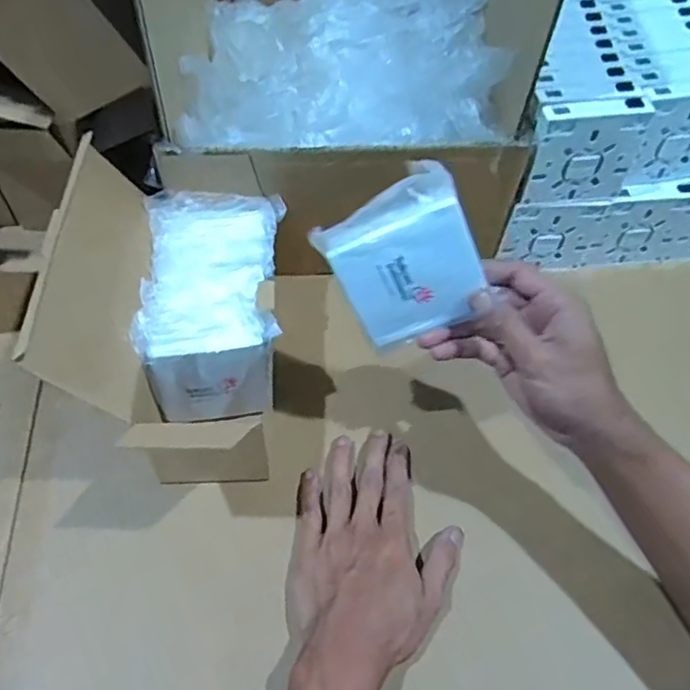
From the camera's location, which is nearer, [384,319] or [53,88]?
[384,319]

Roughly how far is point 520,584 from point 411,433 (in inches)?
5.74

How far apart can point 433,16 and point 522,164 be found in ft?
0.636

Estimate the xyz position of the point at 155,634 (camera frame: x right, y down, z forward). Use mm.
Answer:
(-131, 200, 414)

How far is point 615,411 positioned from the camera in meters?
0.392

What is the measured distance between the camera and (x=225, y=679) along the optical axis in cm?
40.3

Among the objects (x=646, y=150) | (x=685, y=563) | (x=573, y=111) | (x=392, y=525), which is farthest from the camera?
(x=646, y=150)

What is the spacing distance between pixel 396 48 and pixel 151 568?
1.447ft

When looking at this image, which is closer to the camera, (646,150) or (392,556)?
(392,556)

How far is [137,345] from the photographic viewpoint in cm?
43.8

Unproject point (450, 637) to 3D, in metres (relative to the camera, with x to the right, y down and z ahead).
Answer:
(0.072, 0.204, 0.429)

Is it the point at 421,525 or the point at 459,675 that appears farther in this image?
the point at 421,525

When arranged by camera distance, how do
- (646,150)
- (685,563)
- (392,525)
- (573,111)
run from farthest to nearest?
1. (646,150)
2. (573,111)
3. (392,525)
4. (685,563)

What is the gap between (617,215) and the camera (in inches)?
23.31

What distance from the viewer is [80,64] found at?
1.486 ft

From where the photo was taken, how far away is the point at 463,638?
1.402 ft

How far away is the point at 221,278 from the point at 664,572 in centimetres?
36.9

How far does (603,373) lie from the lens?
0.392 meters

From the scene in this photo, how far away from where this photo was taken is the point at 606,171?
548 millimetres

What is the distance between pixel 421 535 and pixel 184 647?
188 millimetres

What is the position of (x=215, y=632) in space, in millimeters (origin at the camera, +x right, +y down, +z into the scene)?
(-91, 201, 420)

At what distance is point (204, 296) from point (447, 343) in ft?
0.607

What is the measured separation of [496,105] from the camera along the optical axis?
1.822ft
